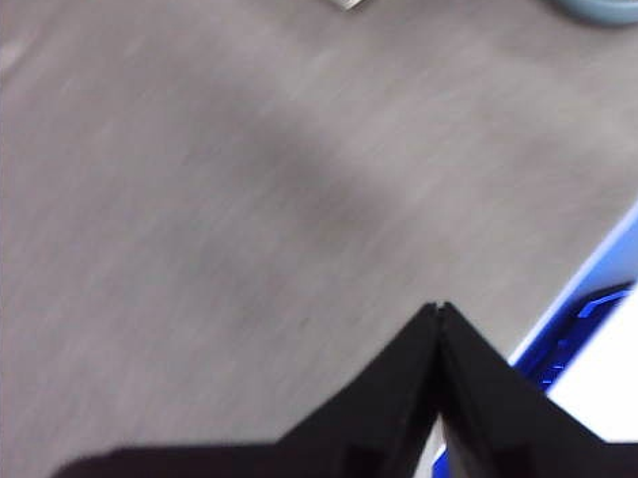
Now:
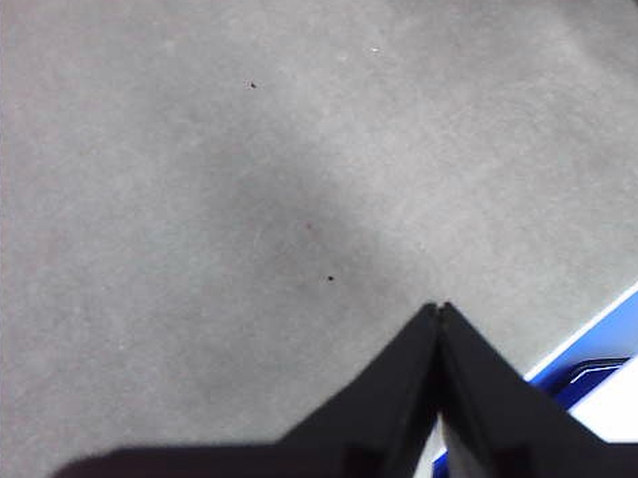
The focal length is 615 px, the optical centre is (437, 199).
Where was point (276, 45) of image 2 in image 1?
[200, 114]
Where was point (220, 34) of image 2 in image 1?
[144, 116]
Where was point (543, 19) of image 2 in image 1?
[448, 27]
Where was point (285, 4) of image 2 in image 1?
[199, 71]
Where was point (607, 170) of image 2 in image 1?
[535, 164]
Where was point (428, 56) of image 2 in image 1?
[346, 91]
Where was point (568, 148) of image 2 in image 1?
[495, 151]
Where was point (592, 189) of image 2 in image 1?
[525, 185]
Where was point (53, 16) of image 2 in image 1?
out of view
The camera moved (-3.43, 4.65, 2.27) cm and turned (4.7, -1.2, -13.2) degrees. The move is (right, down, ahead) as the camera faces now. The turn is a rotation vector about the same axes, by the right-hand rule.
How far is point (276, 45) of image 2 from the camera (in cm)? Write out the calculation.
Match in image 1: (200, 114)
Lens distortion: small
With the camera's turn undone = (200, 114) rotated by (-4.7, 1.2, 13.2) degrees = (237, 116)
Shift in y = 116 - 45 = 71 px
Pixels from centre = 116 - 199 = -83 px
Depth = (focal length * move down - pixels from centre * move ahead) / shift = (615 * 4.65 - (-83) * 2.27) / 71 = (2859.75 - (-188.41)) / 71 = 3048.16 / 71 = 42.9 cm
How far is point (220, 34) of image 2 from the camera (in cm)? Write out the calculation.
Match in image 1: (144, 116)
Lens distortion: small
With the camera's turn undone = (144, 116) rotated by (-4.7, 1.2, 13.2) degrees = (183, 105)
Shift in y = 105 - 34 = 71 px
Pixels from centre = 105 - 199 = -94 px
Depth = (focal length * move down - pixels from centre * move ahead) / shift = (615 * 4.65 - (-94) * 2.27) / 71 = (2859.75 - (-213.38)) / 71 = 3073.13 / 71 = 43.3 cm
